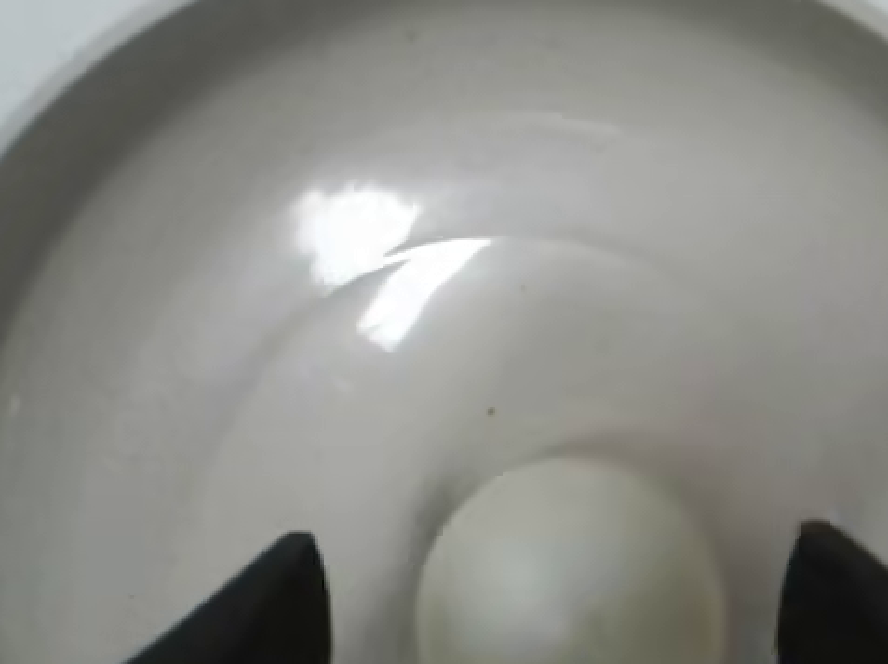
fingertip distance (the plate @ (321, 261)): 7cm
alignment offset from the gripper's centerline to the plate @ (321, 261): left: 4cm, then up: 3cm
